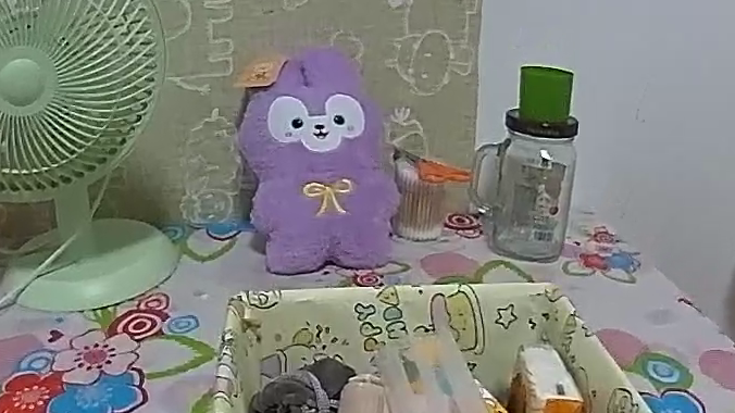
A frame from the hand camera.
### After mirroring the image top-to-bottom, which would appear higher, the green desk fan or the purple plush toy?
The purple plush toy.

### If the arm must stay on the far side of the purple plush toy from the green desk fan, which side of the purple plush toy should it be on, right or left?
Right.

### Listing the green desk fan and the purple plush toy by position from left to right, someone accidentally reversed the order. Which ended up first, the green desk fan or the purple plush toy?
The purple plush toy.

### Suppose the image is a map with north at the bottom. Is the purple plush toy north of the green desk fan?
Yes.

